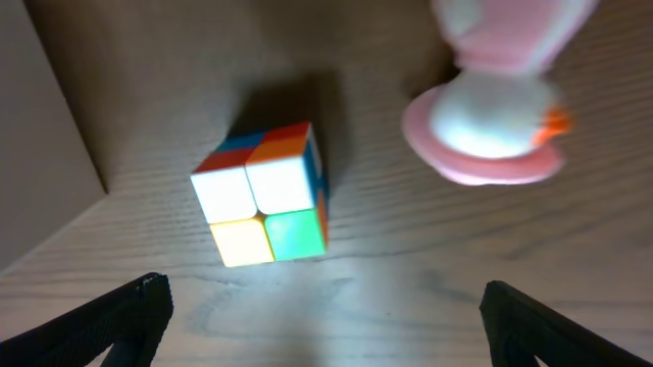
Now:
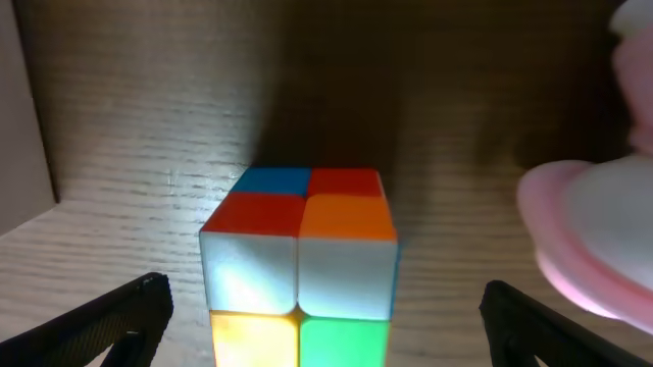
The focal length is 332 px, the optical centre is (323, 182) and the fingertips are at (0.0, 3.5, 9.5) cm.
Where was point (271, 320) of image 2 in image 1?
[246, 222]
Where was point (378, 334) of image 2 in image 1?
[312, 218]
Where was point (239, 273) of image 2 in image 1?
[219, 197]
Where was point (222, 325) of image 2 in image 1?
[219, 232]
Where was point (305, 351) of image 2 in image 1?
[272, 238]
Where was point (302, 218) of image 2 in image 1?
[250, 156]
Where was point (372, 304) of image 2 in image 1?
[301, 199]
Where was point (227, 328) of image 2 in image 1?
[222, 234]
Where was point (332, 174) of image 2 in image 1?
[278, 131]
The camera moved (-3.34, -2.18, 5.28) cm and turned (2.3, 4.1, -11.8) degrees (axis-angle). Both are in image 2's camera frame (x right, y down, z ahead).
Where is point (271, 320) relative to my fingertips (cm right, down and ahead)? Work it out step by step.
In image 1: (246, 222)
Lens distortion: small
With the camera's turn undone = (246, 222) rotated by (-2.3, -4.1, 11.8) degrees = (212, 217)
Shift in y = 217 − 320 = -103 px
Pixels from centre = 217 − 182 = 35 px
Depth = (focal length × move down − pixels from centre × move ahead) ÷ shift = (332 × (-2.18) − 35 × 5.28) ÷ (-103) = (-723.76 − 184.8) ÷ (-103) = -908.56 ÷ (-103) = 8.8 cm
Right of the camera = (x − centre x) × depth ÷ focal length = (271 − 323) × 8.8 ÷ 332 = -1.4 cm
Down from the camera = (y − centre y) × depth ÷ focal length = (320 − 182) × 8.8 ÷ 332 = 3.7 cm
From the fingertips = (right, down, depth) − fingertips = (-1.4, 3.7, 8.8) − (0.0, 3.5, 9.5) = (-1.4, 0.2, -0.7) cm
Between the fingers? yes
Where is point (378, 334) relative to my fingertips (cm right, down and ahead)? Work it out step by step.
In image 1: (312, 218)
Lens distortion: small
With the camera's turn undone = (312, 218) rotated by (-2.3, -4.1, 11.8) degrees = (280, 226)
Shift in y = 226 − 334 = -108 px
Pixels from centre = 226 − 182 = 44 px
Depth = (focal length × move down − pixels from centre × move ahead) ÷ shift = (332 × (-2.18) − 44 × 5.28) ÷ (-108) = (-723.76 − 232.32) ÷ (-108) = -956.08 ÷ (-108) = 8.9 cm
Right of the camera = (x − centre x) × depth ÷ focal length = (378 − 323) × 8.9 ÷ 332 = 1.5 cm
Down from the camera = (y − centre y) × depth ÷ focal length = (334 − 182) × 8.9 ÷ 332 = 4.1 cm
From the fingertips = (right, down, depth) − fingertips = (1.5, 4.1, 8.9) − (0.0, 3.5, 9.5) = (1.5, 0.6, -0.6) cm
Between the fingers? yes
